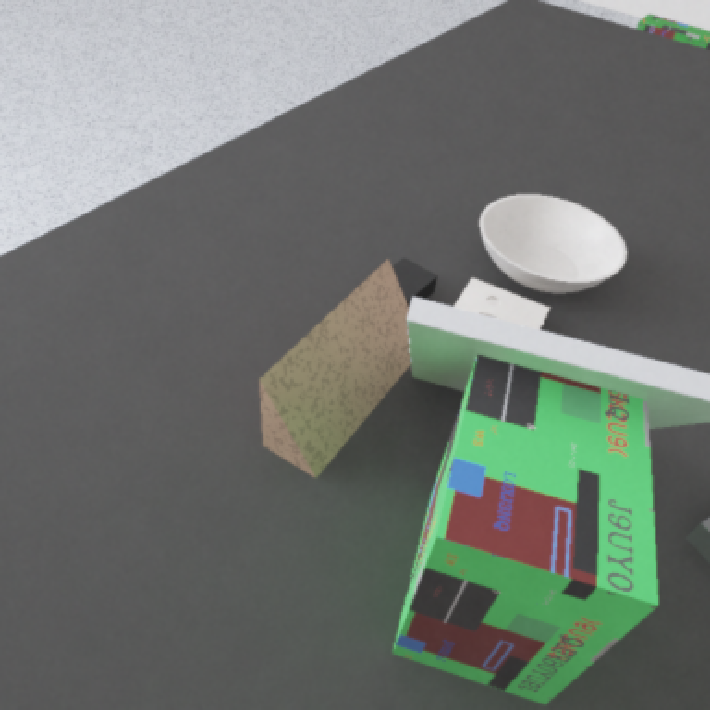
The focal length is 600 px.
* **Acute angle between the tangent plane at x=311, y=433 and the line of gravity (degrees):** 33
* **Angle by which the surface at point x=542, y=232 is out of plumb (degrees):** 48
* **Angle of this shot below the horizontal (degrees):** 46
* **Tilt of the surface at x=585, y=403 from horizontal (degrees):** 0
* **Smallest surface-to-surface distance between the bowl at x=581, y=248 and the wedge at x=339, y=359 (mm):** 102
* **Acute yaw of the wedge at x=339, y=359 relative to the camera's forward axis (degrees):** 28
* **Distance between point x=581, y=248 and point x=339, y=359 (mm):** 296
